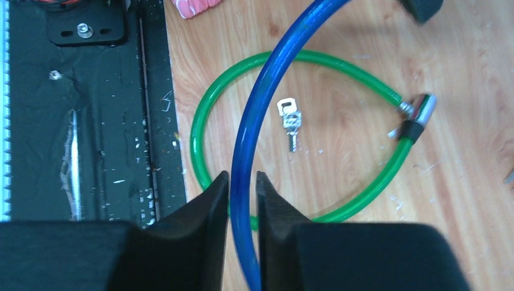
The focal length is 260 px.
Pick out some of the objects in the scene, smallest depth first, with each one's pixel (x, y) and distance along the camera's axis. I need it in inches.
1. green cable lock: [214, 91], 10.2 in
2. silver key: [287, 108], 10.6 in

